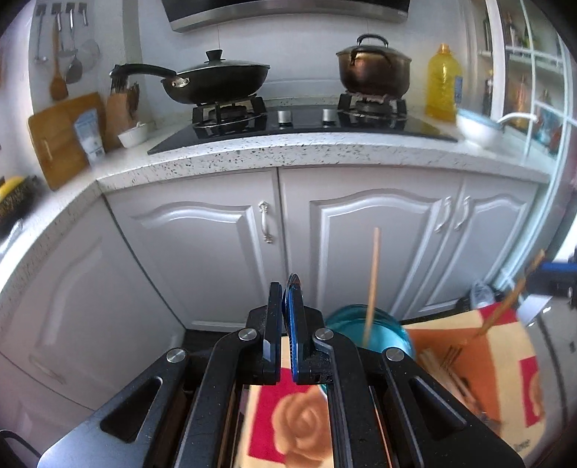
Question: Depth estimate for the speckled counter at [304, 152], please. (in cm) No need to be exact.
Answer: Around 38 centimetres.

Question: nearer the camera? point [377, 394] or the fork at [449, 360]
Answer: Point [377, 394], it seems.

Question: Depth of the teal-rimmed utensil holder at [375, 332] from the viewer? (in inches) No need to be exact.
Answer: Looks like 10 inches.

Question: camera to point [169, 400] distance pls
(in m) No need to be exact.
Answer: About 0.05 metres.

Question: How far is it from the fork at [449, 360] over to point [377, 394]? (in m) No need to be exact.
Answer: Roughly 0.37 metres in a straight line.

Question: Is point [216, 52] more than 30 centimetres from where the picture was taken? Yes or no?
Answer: yes

